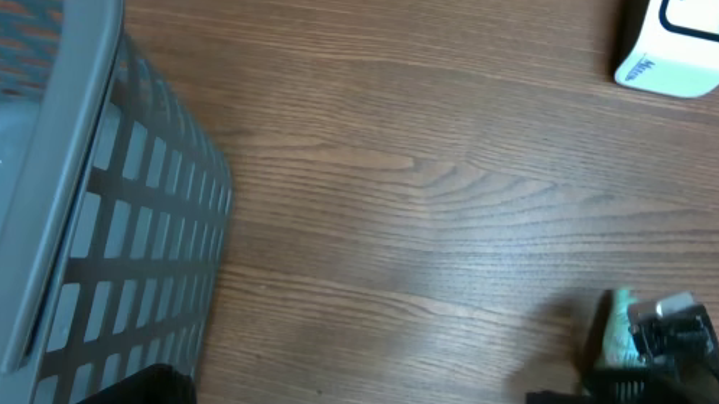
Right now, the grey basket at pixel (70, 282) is 150 mm from the gripper tips.
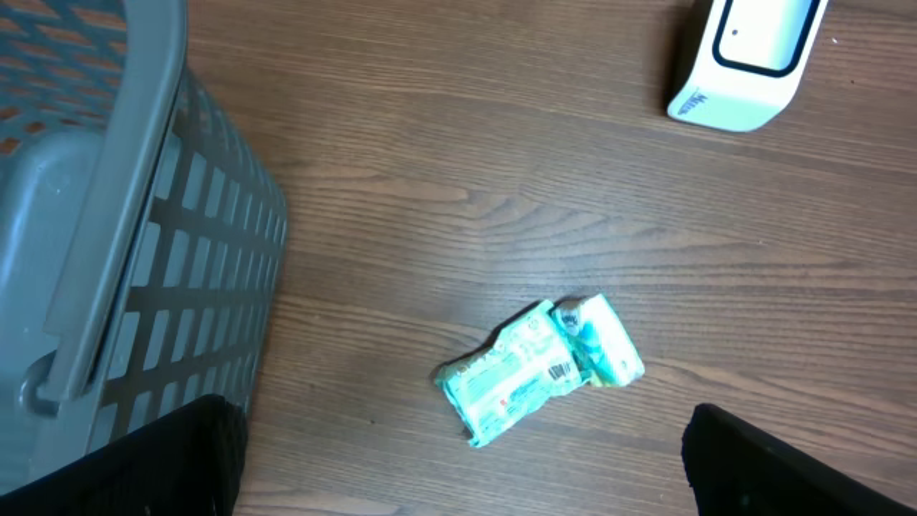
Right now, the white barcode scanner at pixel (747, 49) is 420 mm from the gripper tips.
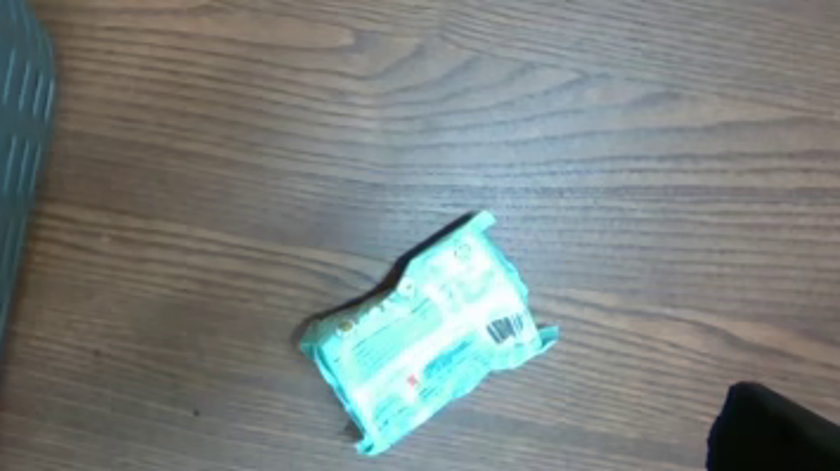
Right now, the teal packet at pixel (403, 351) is 297 mm from the gripper tips.
